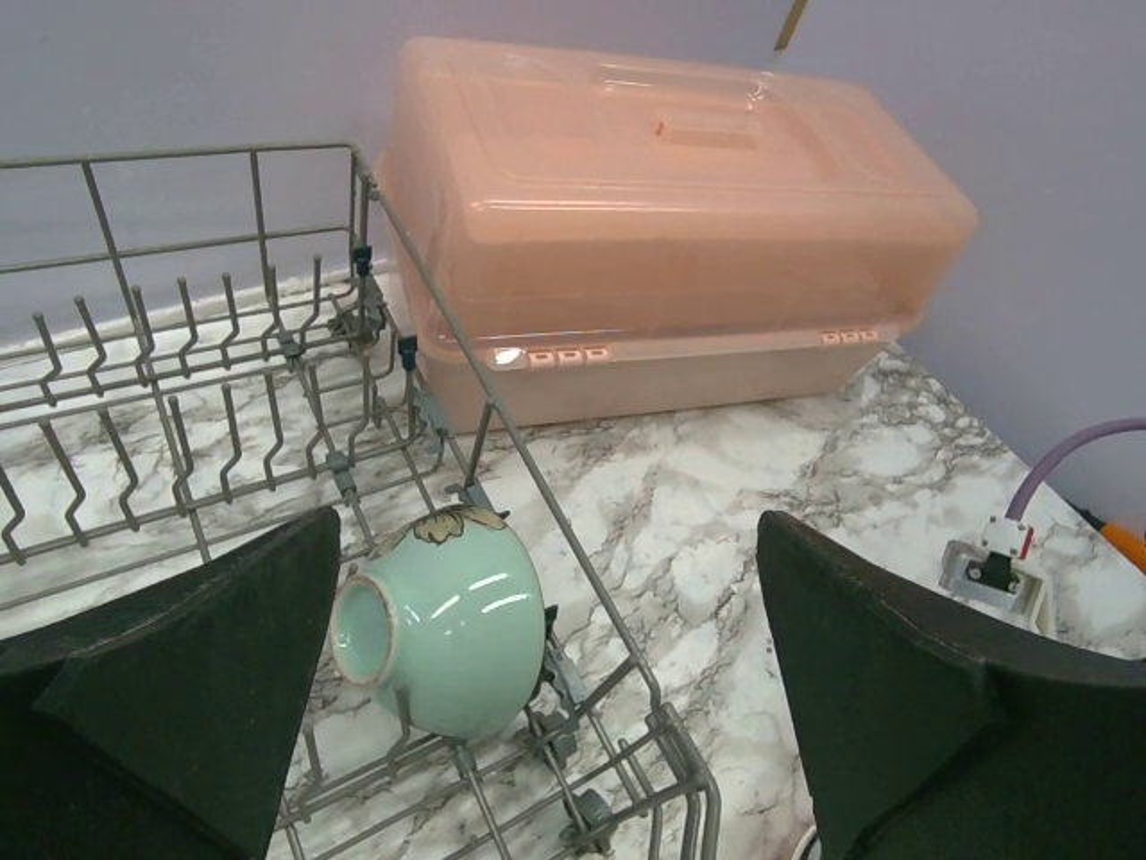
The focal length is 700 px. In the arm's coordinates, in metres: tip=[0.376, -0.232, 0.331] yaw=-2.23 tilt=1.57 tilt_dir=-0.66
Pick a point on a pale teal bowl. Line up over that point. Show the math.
Pale teal bowl: at (439, 622)
Spot straight below the gripper: (427, 828)
Gap right in the image ≈ -0.013 m
Gap up in the image ≈ 0.057 m
Image right, in the arm's axes = (cos(yaw), sin(yaw)) = (cos(-2.23), sin(-2.23)) = (-0.612, -0.790)
Image up, in the arm's axes = (-sin(yaw), cos(yaw)) = (0.790, -0.612)
Move = gap right × image right + gap up × image up = -0.013 × (-0.612, -0.790) + 0.057 × (0.790, -0.612) = (0.053, -0.025) m
New position = tip + move = (0.376, -0.232) + (0.053, -0.025) = (0.429, -0.257) m
Length of the move = √(0.053² + (-0.025)²) = 0.059 m
Lined up before the move (within 0.02 m)? 0.059 ≥ 0.02, so no
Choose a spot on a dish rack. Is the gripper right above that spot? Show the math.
Dish rack: at (126, 493)
Spot straight below the gripper: (427, 828)
Gap right in the image ≈ -0.200 m
Gap up in the image ≈ 0.156 m
Image right, in the arm's axes = (cos(yaw), sin(yaw)) = (cos(-2.23), sin(-2.23)) = (-0.612, -0.790)
Image up, in the arm's axes = (-sin(yaw), cos(yaw)) = (0.790, -0.612)
Move = gap right × image right + gap up × image up = -0.200 × (-0.612, -0.790) + 0.156 × (0.790, -0.612) = (0.246, 0.063) m
New position = tip + move = (0.376, -0.232) + (0.246, 0.063) = (0.622, -0.169) m
Length of the move = √(0.246² + 0.063²) = 0.254 m
Lined up (within 0.02 m)? 0.254 ≥ 0.02, so no
